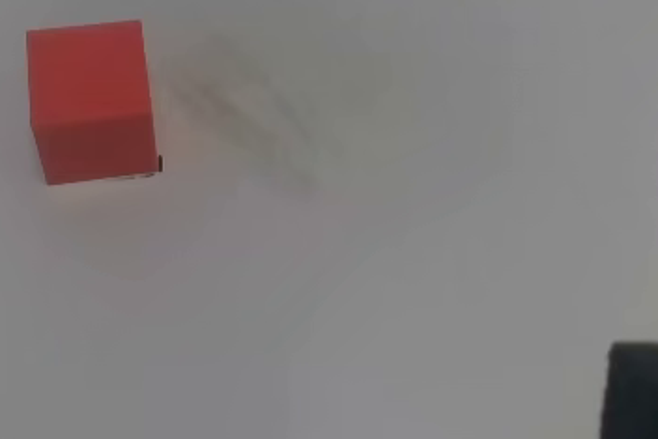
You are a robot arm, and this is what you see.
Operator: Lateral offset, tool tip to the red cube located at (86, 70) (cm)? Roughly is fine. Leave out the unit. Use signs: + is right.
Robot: -7
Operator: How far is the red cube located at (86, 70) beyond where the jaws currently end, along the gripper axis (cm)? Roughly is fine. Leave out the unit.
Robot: 25
